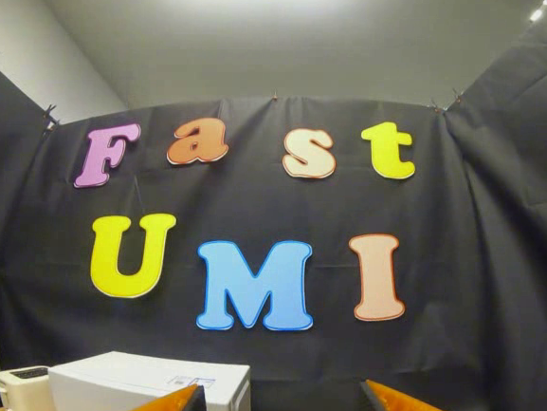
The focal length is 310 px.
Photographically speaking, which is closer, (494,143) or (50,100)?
(494,143)

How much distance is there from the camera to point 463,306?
73.0 cm

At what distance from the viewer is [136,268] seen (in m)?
0.89

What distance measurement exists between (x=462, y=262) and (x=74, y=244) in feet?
4.32

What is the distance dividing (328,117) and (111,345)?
1.21 m

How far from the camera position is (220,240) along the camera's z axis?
92.3 cm

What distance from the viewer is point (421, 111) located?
116.4cm

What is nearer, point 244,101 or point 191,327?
point 191,327

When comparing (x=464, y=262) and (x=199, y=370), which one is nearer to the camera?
(x=199, y=370)

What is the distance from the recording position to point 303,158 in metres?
1.06

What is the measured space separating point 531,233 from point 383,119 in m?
0.76

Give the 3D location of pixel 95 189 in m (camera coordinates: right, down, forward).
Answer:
(-0.681, -0.101, 1.031)

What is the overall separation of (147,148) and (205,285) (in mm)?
653

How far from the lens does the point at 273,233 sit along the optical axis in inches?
36.54

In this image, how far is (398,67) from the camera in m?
2.10

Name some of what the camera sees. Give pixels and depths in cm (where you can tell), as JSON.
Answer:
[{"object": "white toaster", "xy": [25, 395]}, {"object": "microwave", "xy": [125, 391], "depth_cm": 39.7}]

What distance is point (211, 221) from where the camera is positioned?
0.95 meters

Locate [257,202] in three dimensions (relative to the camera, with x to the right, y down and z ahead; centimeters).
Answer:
(-5.2, -1.1, 97.9)
